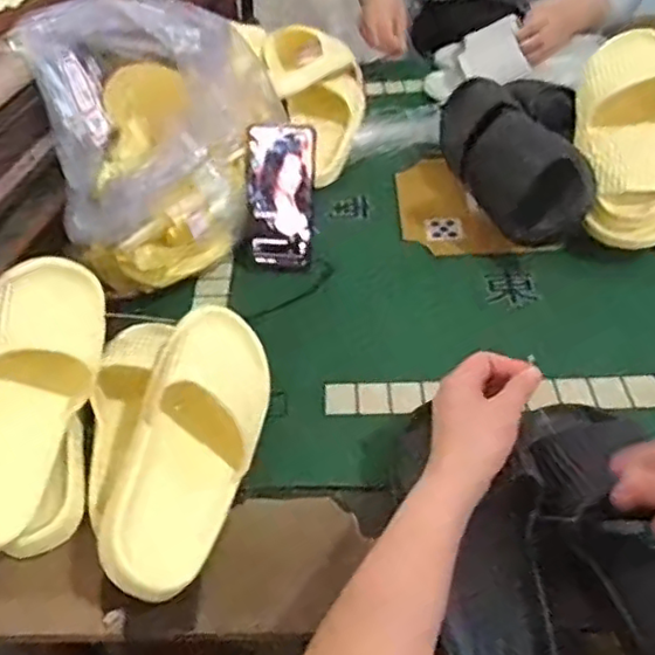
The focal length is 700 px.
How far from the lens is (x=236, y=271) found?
2.713ft

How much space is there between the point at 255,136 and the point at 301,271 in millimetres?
161

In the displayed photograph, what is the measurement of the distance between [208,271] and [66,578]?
395mm

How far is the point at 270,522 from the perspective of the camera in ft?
1.850

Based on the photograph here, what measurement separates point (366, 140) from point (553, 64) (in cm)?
36.3

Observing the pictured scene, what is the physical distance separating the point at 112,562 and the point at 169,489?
77mm

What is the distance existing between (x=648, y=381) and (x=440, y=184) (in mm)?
399

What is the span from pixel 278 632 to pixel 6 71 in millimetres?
533

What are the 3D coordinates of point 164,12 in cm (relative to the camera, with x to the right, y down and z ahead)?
(-15.6, -29.9, 67.5)

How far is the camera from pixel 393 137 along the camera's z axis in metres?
1.073

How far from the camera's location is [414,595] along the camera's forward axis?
448 millimetres

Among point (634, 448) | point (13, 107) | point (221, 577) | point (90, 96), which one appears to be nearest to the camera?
point (634, 448)

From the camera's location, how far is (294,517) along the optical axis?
56.4 centimetres

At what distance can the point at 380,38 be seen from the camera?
117.1cm

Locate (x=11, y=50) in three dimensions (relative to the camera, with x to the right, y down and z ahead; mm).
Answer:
(-296, -258, 653)

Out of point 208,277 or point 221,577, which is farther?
point 208,277

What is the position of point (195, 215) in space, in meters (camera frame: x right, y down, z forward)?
(-0.141, -0.119, 0.749)

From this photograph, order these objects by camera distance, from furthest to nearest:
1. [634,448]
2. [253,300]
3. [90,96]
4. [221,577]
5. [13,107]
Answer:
[253,300] → [90,96] → [13,107] → [221,577] → [634,448]

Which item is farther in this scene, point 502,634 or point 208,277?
point 208,277

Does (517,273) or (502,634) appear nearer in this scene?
(502,634)

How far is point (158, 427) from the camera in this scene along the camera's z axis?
1.885 feet

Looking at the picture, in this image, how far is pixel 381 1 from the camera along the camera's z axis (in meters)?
1.157

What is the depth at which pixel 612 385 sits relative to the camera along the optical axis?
679 millimetres
